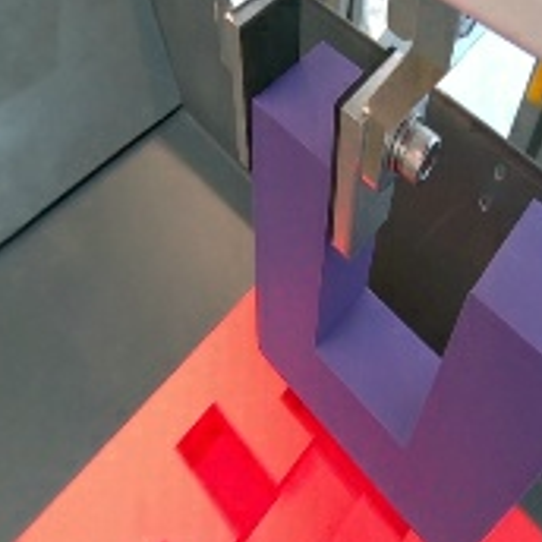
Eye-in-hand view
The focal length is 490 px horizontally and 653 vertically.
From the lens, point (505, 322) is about 10.6 centimetres away.
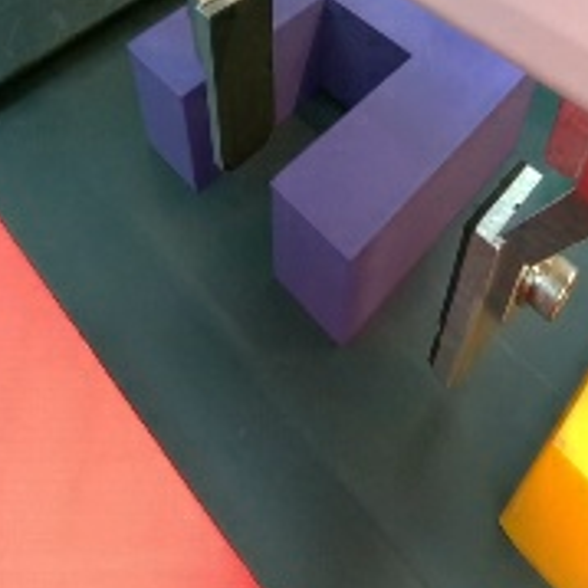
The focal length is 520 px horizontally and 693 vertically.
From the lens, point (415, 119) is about 15.6 centimetres away.
